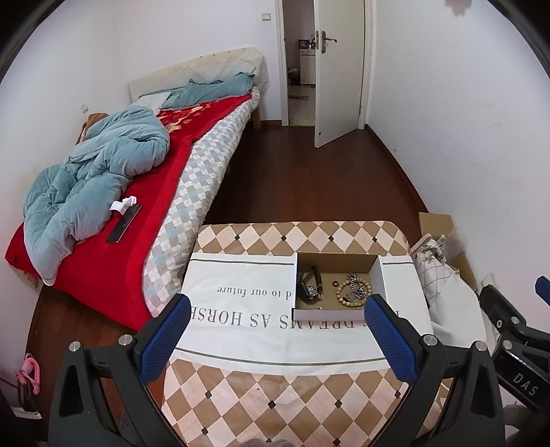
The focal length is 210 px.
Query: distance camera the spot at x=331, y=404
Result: 27.9 cm.
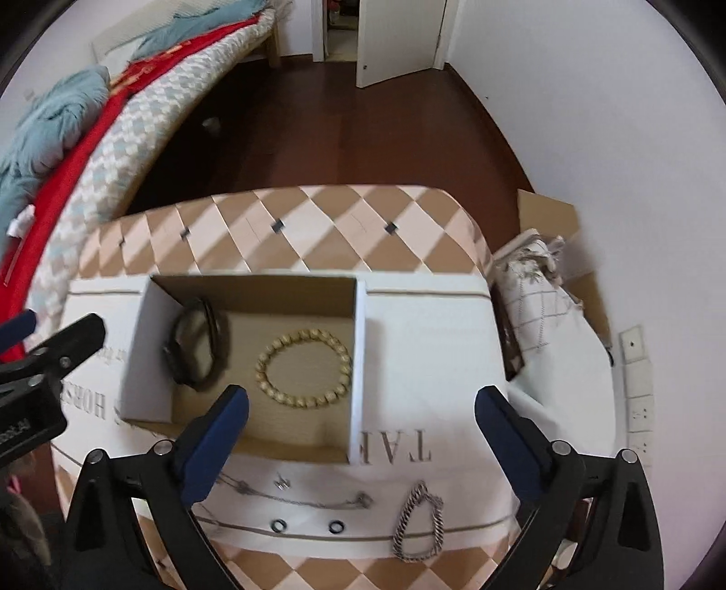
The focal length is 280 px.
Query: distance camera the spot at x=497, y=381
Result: 23.7 cm.
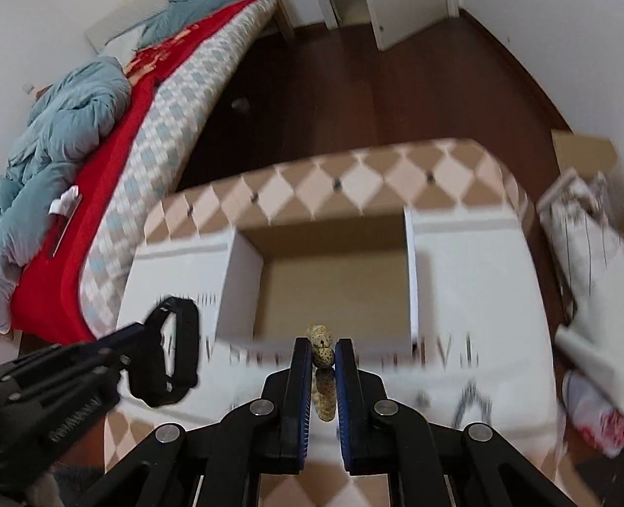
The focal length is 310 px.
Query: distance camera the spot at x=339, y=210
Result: 37.7 cm.
